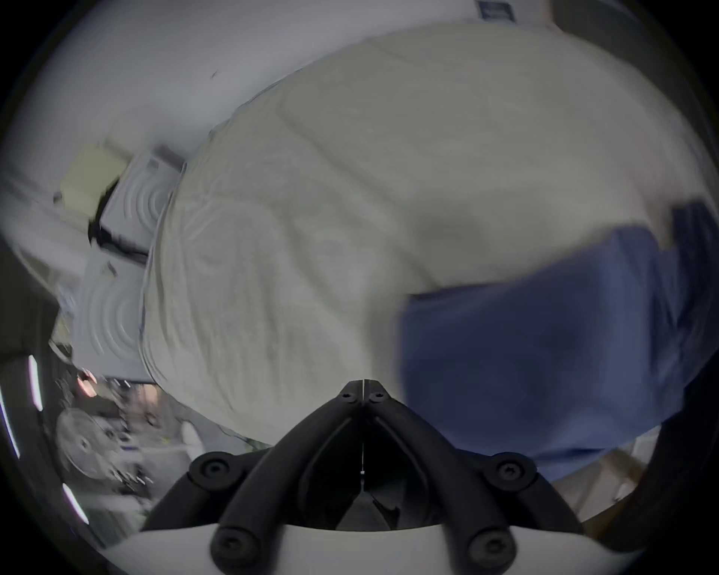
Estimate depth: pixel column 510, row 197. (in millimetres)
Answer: 108mm.
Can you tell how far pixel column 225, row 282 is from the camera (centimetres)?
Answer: 24.4cm.
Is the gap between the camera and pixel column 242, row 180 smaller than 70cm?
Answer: Yes.
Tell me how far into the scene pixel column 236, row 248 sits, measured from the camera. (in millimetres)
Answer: 245mm.
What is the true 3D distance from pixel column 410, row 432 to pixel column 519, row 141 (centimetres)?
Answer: 20.0cm.
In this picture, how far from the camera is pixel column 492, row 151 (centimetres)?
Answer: 11.8cm.
